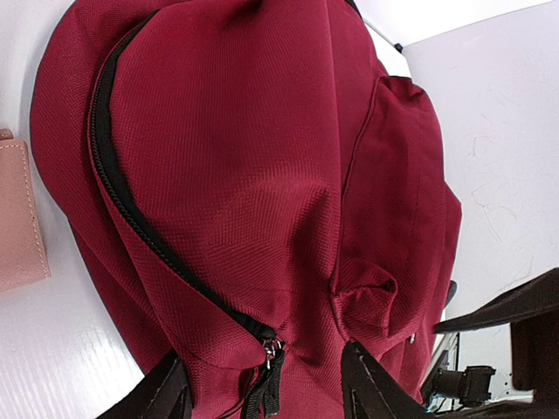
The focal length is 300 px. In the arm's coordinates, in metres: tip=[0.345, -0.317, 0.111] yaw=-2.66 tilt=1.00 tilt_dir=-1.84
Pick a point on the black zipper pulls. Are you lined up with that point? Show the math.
Black zipper pulls: at (269, 380)
Where the gripper would land if lowered straight down: (257, 350)
Gap right in the image ≈ 0.008 m
Gap up in the image ≈ -0.015 m
Image right, in the arm's axes = (cos(yaw), sin(yaw)) = (cos(-2.66), sin(-2.66)) = (-0.886, -0.463)
Image up, in the arm's axes = (-sin(yaw), cos(yaw)) = (0.463, -0.886)
Move = gap right × image right + gap up × image up = 0.008 × (-0.886, -0.463) + (-0.015) × (0.463, -0.886) = (-0.014, 0.010) m
Target = tip + move = (0.345, -0.317) + (-0.014, 0.010) = (0.331, -0.307) m
Length of the move = √((-0.014)² + 0.010²) = 0.017 m
Lined up (within 0.02 m)? 0.017 < 0.02, so yes
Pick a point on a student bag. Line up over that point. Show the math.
Student bag: at (263, 175)
Where the gripper would land if lowered straight down: (257, 350)
Gap right in the image ≈ 0.002 m
Gap up in the image ≈ 0.066 m
Image right, in the arm's axes = (cos(yaw), sin(yaw)) = (cos(-2.66), sin(-2.66)) = (-0.886, -0.463)
Image up, in the arm's axes = (-sin(yaw), cos(yaw)) = (0.463, -0.886)
Move = gap right × image right + gap up × image up = 0.002 × (-0.886, -0.463) + 0.066 × (0.463, -0.886) = (0.029, -0.059) m
Target = tip + move = (0.345, -0.317) + (0.029, -0.059) = (0.374, -0.376) m
Length of the move = √(0.029² + (-0.059)²) = 0.066 m
Lined up before the move (within 0.02 m)? 0.066 ≥ 0.02, so no
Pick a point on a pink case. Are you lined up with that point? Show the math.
Pink case: at (17, 219)
Where the gripper would land if lowered straight down: (257, 350)
Gap right in the image ≈ -0.082 m
Gap up in the image ≈ 0.046 m
Image right, in the arm's axes = (cos(yaw), sin(yaw)) = (cos(-2.66), sin(-2.66)) = (-0.886, -0.463)
Image up, in the arm's axes = (-sin(yaw), cos(yaw)) = (0.463, -0.886)
Move = gap right × image right + gap up × image up = -0.082 × (-0.886, -0.463) + 0.046 × (0.463, -0.886) = (0.094, -0.003) m
Target = tip + move = (0.345, -0.317) + (0.094, -0.003) = (0.439, -0.320) m
Length of the move = √(0.094² + (-0.003)²) = 0.094 m
Lined up (within 0.02 m)? 0.094 ≥ 0.02, so no
